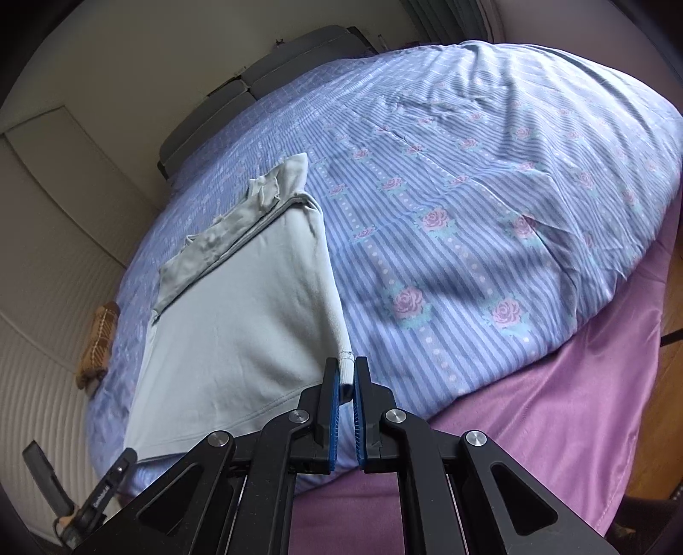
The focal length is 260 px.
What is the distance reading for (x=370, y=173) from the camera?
26.5cm

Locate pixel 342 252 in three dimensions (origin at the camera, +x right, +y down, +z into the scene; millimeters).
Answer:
(-3, -35, 218)

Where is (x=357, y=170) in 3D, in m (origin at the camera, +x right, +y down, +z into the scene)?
(0.013, -0.144, 0.283)

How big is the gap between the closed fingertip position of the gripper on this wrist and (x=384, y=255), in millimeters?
90

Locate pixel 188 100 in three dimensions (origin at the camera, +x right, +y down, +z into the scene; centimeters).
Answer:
(-128.5, -157.5, 140.5)

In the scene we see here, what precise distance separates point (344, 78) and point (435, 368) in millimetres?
987

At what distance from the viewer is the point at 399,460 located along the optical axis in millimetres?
63

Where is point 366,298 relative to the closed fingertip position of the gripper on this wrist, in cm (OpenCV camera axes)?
(1.3, -3.3, 5.2)

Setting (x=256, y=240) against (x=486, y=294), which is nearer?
(x=486, y=294)

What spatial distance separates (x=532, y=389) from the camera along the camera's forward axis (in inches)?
4.34

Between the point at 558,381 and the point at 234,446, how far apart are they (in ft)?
0.526

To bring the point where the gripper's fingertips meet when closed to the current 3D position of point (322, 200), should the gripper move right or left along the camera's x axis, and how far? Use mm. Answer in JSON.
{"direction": "left", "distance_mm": 27}

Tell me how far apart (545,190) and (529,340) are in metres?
0.116

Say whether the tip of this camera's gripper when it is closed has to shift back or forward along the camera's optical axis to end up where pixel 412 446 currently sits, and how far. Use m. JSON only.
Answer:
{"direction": "back", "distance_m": 0.068}

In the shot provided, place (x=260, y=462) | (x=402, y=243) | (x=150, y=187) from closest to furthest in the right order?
(x=260, y=462), (x=402, y=243), (x=150, y=187)

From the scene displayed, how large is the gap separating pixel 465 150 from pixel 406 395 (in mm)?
241

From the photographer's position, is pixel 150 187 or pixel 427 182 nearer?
pixel 427 182

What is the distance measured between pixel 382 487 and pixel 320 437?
8.8cm

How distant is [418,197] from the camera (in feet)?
0.719

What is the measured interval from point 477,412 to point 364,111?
467mm

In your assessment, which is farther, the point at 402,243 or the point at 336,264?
the point at 336,264

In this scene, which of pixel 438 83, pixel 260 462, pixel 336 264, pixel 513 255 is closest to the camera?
pixel 260 462

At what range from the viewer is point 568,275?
0.128m

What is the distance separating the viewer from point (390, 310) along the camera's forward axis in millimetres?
169

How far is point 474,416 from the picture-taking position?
11.5 centimetres

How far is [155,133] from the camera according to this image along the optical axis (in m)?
1.482

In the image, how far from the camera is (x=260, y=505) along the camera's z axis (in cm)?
4.1
